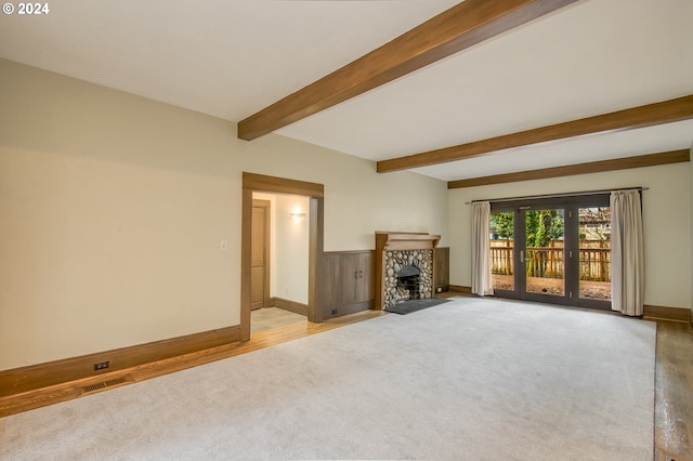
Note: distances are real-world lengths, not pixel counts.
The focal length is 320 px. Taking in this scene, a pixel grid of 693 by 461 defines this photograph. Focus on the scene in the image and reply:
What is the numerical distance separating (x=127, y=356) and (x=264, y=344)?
4.77ft

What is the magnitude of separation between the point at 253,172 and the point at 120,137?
150cm

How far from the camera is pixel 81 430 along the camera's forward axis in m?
2.27

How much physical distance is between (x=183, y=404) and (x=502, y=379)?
2.91 meters

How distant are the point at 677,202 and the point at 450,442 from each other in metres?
6.25

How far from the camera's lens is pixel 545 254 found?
6836 millimetres

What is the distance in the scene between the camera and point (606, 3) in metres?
2.00

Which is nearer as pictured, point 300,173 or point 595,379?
point 595,379

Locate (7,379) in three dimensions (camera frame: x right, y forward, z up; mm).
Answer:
(-2880, 2719, -1263)

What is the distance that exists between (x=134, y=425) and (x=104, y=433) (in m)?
0.18

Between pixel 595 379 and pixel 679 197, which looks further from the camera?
pixel 679 197

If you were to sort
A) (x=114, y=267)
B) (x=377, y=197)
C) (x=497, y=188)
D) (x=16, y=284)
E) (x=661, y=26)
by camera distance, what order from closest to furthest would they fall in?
(x=661, y=26), (x=16, y=284), (x=114, y=267), (x=377, y=197), (x=497, y=188)

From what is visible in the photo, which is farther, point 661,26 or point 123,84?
point 123,84

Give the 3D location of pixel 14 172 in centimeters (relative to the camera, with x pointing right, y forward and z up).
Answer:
(-285, 276, 50)

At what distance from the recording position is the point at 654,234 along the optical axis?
5.66 metres

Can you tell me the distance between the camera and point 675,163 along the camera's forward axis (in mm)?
5465

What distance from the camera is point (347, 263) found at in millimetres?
5684

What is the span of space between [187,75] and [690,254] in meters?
7.78

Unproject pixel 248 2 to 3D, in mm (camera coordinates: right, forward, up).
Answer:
(-615, 2010, 1430)

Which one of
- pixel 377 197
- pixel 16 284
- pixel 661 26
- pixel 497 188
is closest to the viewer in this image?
pixel 661 26

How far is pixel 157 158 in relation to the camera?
3523 mm

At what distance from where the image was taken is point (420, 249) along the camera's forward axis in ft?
23.5

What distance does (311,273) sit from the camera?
5297 mm
